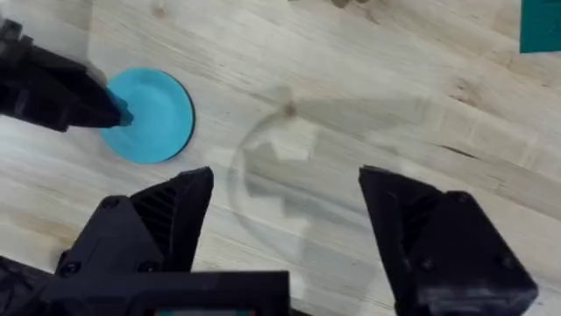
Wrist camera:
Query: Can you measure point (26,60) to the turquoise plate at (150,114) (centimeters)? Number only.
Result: 12.7
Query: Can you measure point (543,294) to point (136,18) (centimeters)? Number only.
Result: 63.8
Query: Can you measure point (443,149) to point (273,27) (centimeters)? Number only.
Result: 26.1
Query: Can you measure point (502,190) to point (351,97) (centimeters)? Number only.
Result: 23.3
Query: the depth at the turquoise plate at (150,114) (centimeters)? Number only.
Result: 39.2
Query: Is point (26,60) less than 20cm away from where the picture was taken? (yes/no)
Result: No.
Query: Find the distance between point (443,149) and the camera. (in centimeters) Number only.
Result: 40.7
